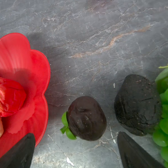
the avocado @ (137,104) left or right of hand: right
Image vertical correction to aim the jaws at the avocado @ (137,104): up
L/R offset from the gripper to the mangosteen @ (86,118): right 0.6 in
camera range to the avocado @ (137,104): 4.5 in
the mangosteen @ (86,118) forward distance from tips along the gripper's axis: 1.1 in
